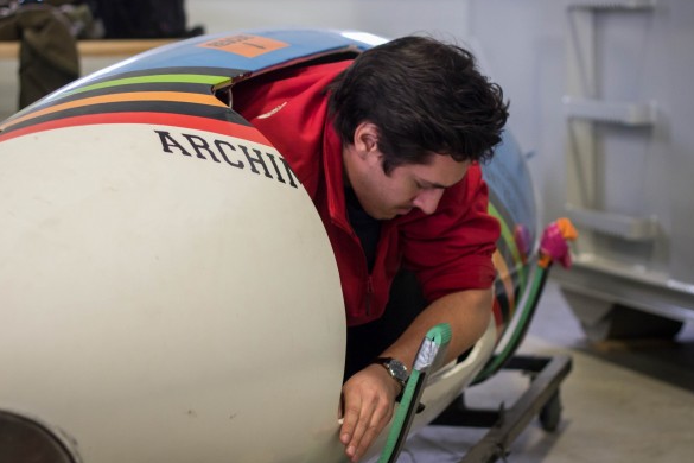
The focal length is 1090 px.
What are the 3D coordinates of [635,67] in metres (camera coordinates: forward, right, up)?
(2.85, 0.75, 0.43)

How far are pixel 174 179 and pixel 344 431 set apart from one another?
0.40 metres

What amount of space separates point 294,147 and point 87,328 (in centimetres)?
46

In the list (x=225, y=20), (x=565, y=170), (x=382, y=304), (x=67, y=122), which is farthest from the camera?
(x=225, y=20)

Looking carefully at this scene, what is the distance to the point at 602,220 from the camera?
2.97m

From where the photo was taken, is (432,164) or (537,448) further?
(537,448)

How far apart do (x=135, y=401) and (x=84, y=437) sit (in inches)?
2.6

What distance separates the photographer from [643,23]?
280cm

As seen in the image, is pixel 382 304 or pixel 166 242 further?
pixel 382 304

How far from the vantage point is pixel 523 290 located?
2230mm

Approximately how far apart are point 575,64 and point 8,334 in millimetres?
2218

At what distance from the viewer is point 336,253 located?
1.55 meters

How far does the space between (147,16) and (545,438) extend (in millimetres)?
2038

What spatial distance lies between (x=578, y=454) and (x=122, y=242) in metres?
1.51

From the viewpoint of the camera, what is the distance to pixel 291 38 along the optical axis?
5.91 feet

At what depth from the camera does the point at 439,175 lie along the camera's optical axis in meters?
1.50

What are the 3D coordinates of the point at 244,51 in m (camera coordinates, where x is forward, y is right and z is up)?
(1.65, -0.15, 0.27)

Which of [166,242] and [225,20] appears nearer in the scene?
[166,242]

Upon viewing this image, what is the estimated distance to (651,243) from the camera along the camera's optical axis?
287 centimetres

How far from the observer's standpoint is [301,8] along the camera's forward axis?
434cm

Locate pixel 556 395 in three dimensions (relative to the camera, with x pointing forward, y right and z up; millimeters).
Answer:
(2561, 490, -384)

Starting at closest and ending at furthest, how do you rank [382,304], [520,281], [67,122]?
[67,122]
[382,304]
[520,281]

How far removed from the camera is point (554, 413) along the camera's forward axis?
2.58 meters
